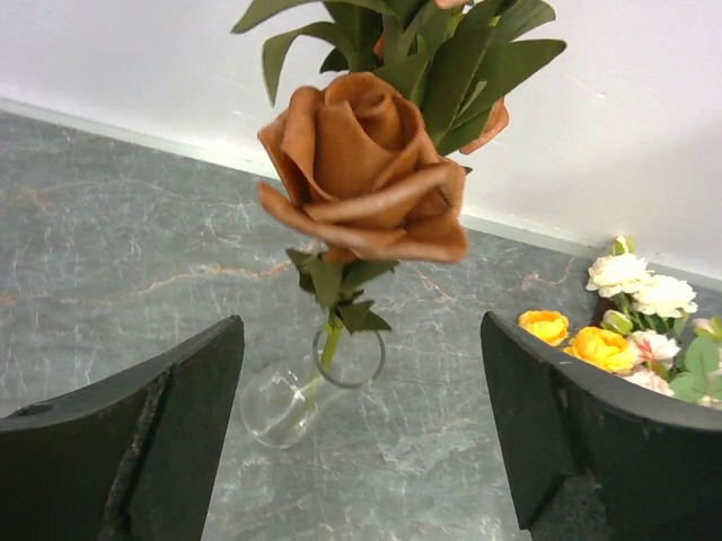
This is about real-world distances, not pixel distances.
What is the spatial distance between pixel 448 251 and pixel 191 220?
360 millimetres

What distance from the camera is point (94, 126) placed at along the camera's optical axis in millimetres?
432

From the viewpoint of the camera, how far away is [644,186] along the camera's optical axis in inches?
19.76

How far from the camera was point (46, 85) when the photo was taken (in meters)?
0.409

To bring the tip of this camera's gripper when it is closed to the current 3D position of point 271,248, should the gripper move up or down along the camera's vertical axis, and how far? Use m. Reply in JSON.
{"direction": "up", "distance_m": 0.043}

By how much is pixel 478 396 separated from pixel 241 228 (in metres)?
0.296

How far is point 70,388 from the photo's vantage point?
0.341m

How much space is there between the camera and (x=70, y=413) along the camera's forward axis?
0.232 feet

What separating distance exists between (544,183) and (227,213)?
13.82 inches

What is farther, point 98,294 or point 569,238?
point 569,238

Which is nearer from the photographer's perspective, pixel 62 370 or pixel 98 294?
pixel 62 370

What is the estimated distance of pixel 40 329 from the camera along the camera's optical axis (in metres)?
0.349

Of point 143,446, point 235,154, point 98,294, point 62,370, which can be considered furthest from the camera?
point 235,154

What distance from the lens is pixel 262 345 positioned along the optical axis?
15.83 inches

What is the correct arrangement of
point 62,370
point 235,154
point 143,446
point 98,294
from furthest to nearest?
point 235,154
point 98,294
point 62,370
point 143,446

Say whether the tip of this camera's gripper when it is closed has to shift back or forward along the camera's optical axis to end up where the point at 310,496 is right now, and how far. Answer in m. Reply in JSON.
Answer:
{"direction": "forward", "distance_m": 0.217}

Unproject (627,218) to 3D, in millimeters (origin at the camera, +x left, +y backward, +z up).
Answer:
(-333, -559, 70)

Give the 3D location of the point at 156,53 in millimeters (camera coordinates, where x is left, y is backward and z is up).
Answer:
(180, -372, 187)

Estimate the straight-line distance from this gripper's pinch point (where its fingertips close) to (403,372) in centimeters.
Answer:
30.2

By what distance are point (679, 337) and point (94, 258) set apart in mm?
653

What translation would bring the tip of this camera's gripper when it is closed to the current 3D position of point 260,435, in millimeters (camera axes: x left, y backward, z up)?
(88, -218, -118)

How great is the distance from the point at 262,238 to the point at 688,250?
1.947 ft

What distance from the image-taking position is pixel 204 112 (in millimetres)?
429

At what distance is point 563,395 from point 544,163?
439mm

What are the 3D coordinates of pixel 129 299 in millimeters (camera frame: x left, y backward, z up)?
(206, -380, -23)

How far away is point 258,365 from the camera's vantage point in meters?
0.394

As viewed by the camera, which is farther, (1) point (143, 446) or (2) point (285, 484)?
(2) point (285, 484)
